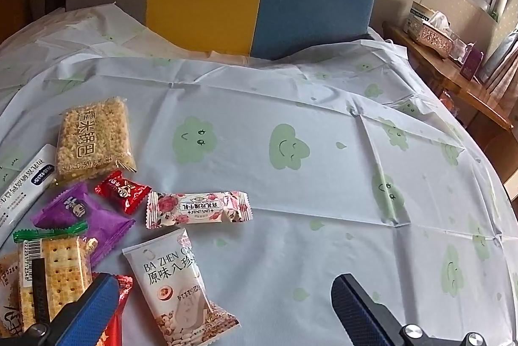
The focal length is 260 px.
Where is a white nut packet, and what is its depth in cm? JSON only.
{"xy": [179, 291], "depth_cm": 16.2}
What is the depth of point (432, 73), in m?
0.535
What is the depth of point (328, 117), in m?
0.305
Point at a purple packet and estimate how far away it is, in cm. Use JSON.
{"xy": [82, 215], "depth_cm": 16.8}
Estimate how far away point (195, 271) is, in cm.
17.0
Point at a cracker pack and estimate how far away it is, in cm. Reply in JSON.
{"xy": [57, 275], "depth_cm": 13.1}
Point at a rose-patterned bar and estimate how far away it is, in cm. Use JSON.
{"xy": [198, 208], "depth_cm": 19.9}
